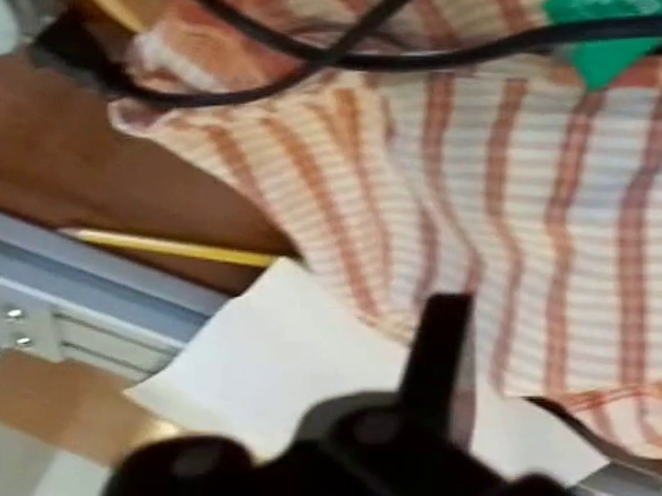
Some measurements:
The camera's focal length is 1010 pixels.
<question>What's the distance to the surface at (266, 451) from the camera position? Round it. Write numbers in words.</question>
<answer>Sixty-six centimetres</answer>
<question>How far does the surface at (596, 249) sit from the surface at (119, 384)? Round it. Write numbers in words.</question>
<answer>Fifty centimetres</answer>
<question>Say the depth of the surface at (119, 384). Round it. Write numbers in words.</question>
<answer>Seventy-six centimetres</answer>
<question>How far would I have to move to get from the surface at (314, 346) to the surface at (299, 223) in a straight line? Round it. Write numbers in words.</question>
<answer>Ten centimetres</answer>
